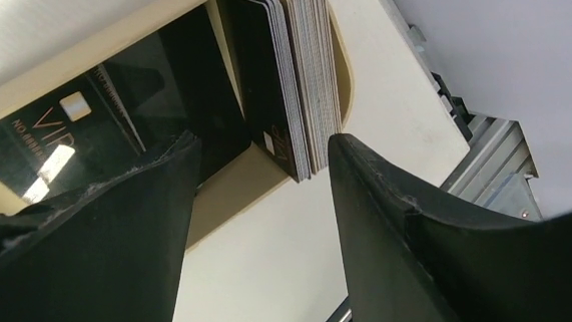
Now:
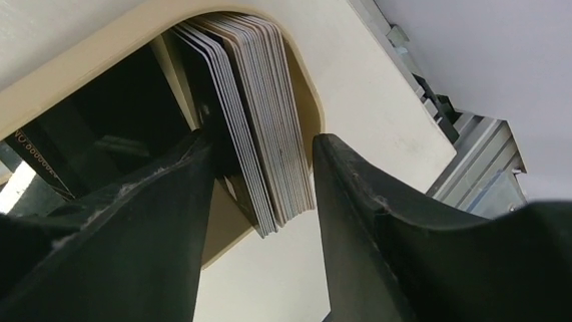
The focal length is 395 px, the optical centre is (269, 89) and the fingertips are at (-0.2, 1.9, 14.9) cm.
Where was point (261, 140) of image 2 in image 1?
[303, 87]
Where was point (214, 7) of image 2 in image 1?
out of view
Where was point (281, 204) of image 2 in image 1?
[317, 151]
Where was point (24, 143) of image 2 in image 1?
[103, 82]
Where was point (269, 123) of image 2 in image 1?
[311, 73]
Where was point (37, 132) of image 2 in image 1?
[115, 73]
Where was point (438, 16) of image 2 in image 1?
[453, 15]
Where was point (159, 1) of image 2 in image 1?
out of view
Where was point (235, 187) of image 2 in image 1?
[275, 136]
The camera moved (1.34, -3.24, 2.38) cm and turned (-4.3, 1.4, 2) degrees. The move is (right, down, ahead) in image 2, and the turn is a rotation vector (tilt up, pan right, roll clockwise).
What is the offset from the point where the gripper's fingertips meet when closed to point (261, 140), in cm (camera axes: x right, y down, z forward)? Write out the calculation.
Match in image 1: (303, 87)
Lens distortion: small
Without the rotation = (303, 87) rotated by (4.3, -1.4, -2) degrees = (293, 56)
Disparity in y = 56 - 140 = -84 px
Pixels from centre = 56 - 89 = -33 px
Depth = (focal length * move down - pixels from centre * move ahead) / disparity = (395 * (-3.24) - (-33) * 2.38) / (-84) = (-1279.8 - (-78.54)) / (-84) = -1201.26 / (-84) = 14.3 cm
Right of the camera = (x - centre x) * depth / focal length = (261 - 269) * 14.3 / 395 = -0.3 cm
Down from the camera = (y - centre y) * depth / focal length = (140 - 89) * 14.3 / 395 = 1.8 cm
From the fingertips = (right, down, depth) - fingertips = (-0.3, 1.8, 14.3) - (-0.2, 1.9, 14.9) = (-0.1, -0.1, -0.6) cm
Would closing now pinch that exact spot? yes
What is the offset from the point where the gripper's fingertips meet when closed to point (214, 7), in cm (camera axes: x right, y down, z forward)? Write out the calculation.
Match in image 1: out of view, so can't triangulate
Depth by eye ~ 13.4 cm
Right of the camera = (x - centre x) * depth / focal length = (214 - 269) * 13.4 / 395 = -1.9 cm
Down from the camera = (y - centre y) * depth / focal length = (7 - 89) * 13.4 / 395 = -2.8 cm
From the fingertips = (right, down, depth) - fingertips = (-1.9, -2.8, 13.4) - (-0.2, 1.9, 14.9) = (-1.7, -4.7, -1.5) cm
Would closing now pinch that exact spot? no
